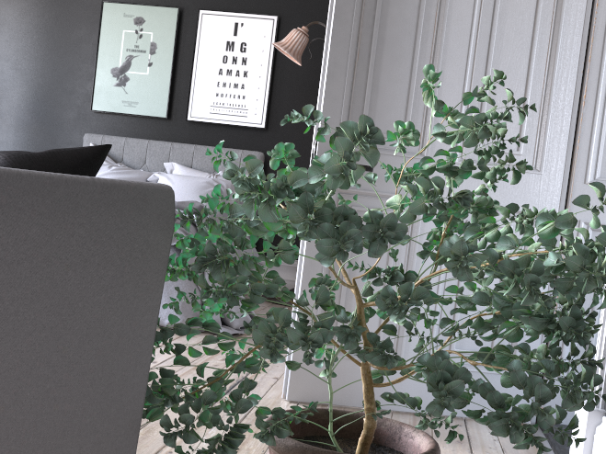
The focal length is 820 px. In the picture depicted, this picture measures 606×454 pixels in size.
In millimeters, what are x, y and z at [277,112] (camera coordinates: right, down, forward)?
(-245, -1083, 7749)

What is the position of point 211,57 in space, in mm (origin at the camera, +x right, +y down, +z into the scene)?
(-868, -1614, 7787)

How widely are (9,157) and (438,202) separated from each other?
2.23 feet

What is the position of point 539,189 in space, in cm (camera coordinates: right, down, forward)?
(99, -16, 344)

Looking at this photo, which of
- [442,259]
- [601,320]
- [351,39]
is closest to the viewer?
[442,259]

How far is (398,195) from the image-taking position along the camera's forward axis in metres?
1.27

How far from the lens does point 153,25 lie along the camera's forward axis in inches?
310

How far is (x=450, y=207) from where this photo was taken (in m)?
1.64

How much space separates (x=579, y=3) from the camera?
343 cm

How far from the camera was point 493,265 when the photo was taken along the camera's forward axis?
1.29 metres

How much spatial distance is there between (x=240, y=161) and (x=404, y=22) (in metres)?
4.38

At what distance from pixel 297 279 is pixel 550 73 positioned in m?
1.36

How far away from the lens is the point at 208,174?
24.6ft

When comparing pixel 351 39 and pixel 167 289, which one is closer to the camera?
pixel 351 39

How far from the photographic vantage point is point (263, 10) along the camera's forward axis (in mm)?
7764

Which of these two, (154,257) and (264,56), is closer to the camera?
(154,257)

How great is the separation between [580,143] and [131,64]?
5.40 meters

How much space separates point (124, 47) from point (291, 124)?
5.91 ft

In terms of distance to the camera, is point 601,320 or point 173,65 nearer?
point 601,320

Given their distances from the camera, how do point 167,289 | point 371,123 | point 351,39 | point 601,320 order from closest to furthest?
1. point 371,123
2. point 601,320
3. point 351,39
4. point 167,289

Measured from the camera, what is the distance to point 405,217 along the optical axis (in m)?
1.23

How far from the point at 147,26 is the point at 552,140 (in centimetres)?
535

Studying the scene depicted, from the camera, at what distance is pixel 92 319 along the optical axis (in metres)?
1.19
